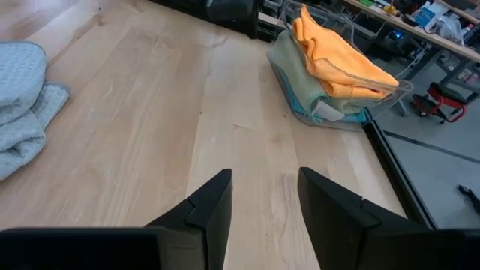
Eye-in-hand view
Q: How far is the pale green towel seen at (296, 71) from the end of the gripper fingers? No need to be exact.
A: 35 centimetres.
